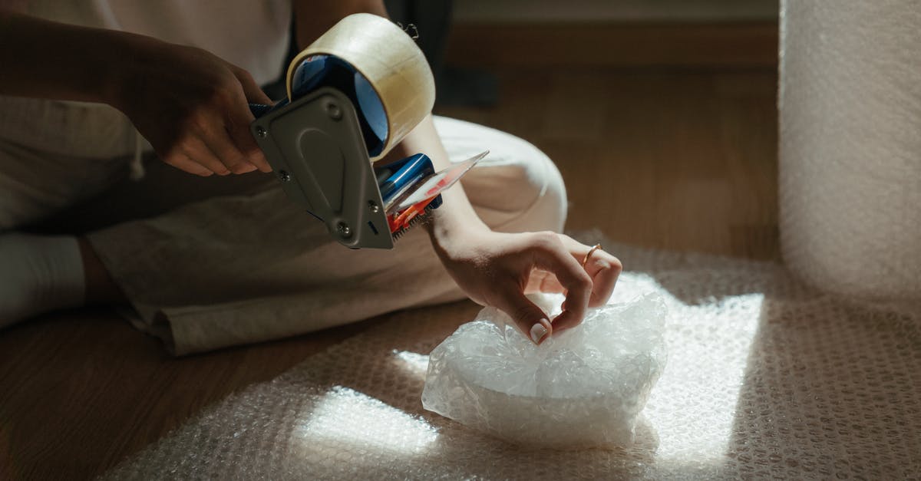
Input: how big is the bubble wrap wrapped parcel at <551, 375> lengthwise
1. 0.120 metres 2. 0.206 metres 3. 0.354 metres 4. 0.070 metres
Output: 2. 0.206 metres
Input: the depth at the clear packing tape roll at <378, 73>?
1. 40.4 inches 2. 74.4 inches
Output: 1. 40.4 inches
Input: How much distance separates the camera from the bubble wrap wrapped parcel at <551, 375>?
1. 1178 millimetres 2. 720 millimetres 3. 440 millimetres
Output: 1. 1178 millimetres
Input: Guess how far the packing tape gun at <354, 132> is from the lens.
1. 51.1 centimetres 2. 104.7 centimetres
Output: 2. 104.7 centimetres
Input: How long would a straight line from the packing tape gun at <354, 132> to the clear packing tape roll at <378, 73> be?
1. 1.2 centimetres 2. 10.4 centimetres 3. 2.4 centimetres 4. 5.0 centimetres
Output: 4. 5.0 centimetres
